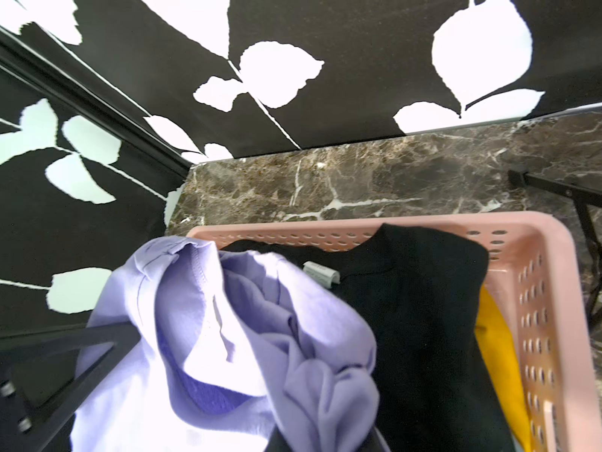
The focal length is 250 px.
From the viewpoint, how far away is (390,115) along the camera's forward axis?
305 mm

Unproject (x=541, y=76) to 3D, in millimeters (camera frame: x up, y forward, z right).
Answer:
(124, 210, 214)

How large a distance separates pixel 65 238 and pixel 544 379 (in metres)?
0.587

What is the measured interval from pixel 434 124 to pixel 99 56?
1.457 ft

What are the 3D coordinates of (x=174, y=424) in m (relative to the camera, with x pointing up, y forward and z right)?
(-0.101, 0.142, -0.068)

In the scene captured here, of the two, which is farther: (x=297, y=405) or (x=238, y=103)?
(x=238, y=103)

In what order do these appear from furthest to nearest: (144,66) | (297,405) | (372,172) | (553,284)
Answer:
(144,66)
(372,172)
(553,284)
(297,405)

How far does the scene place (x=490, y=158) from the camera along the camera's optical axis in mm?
238

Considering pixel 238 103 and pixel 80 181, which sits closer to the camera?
pixel 238 103

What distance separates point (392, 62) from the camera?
0.250 meters

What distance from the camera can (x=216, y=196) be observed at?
470mm

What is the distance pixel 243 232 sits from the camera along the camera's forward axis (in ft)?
0.957

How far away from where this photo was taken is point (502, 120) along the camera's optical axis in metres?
0.251

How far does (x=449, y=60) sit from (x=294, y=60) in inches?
6.11

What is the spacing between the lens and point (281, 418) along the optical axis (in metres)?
0.066

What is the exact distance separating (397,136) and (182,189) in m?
0.439

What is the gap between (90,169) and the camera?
17.65 inches

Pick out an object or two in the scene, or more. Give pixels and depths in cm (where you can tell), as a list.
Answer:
- yellow shirt [499, 359]: 15.5 cm
- black shirt [412, 313]
